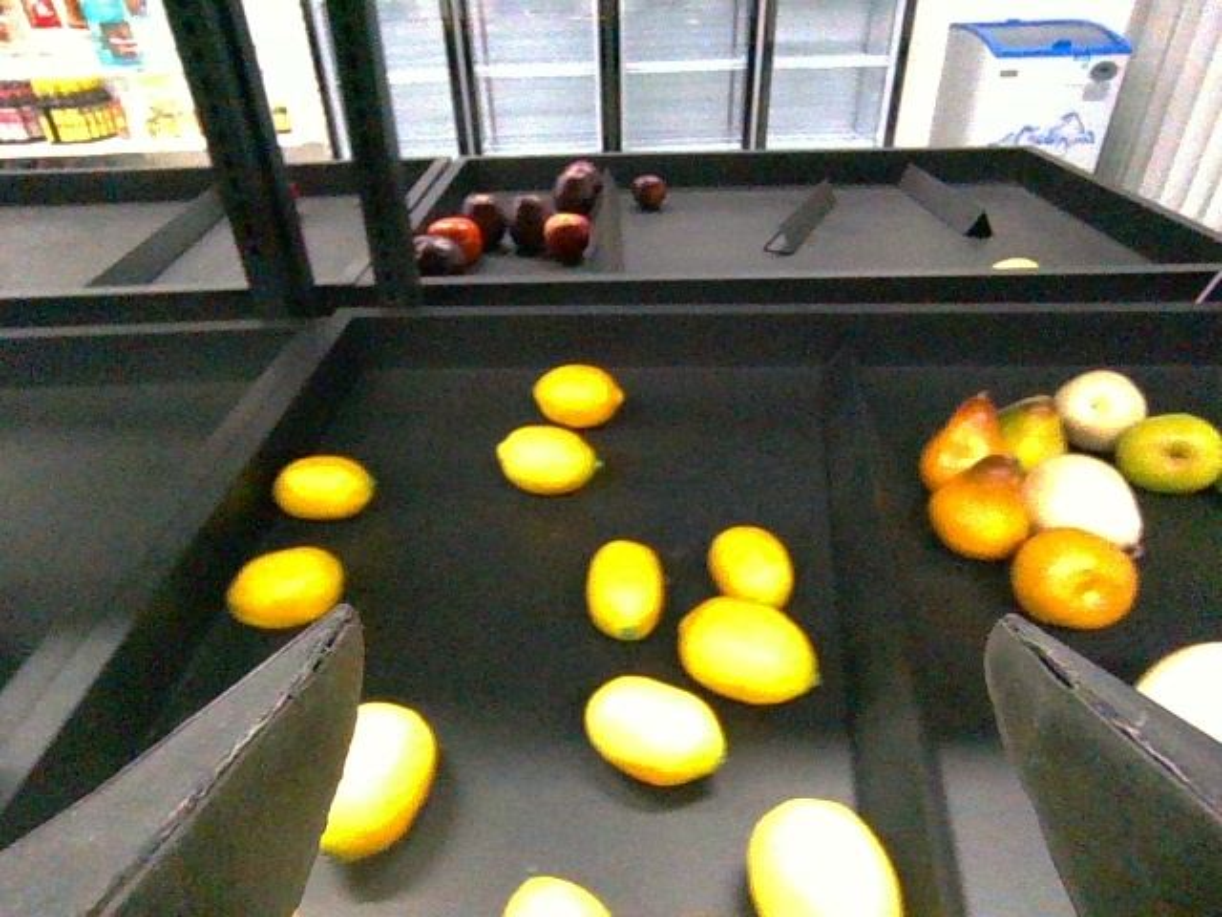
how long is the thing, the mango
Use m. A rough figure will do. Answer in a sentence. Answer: My estimate is 0.09 m.
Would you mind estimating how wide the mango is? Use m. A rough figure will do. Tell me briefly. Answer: Just about 0.06 m.
